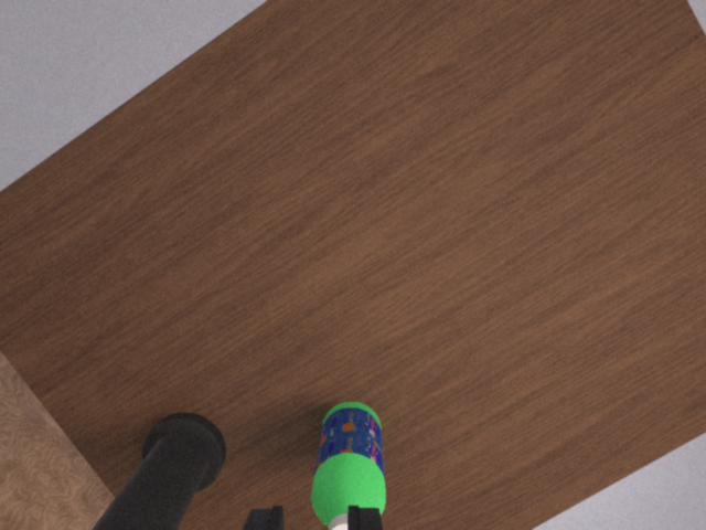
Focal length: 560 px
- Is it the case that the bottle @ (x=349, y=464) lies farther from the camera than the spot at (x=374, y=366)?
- no
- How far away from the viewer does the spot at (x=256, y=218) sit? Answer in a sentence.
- Its depth is about 0.591 m.
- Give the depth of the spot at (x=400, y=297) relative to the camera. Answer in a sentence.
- It's 0.603 m away.
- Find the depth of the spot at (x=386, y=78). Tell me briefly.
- Approximately 0.565 m.
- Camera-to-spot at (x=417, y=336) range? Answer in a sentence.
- I'd estimate 0.610 m.
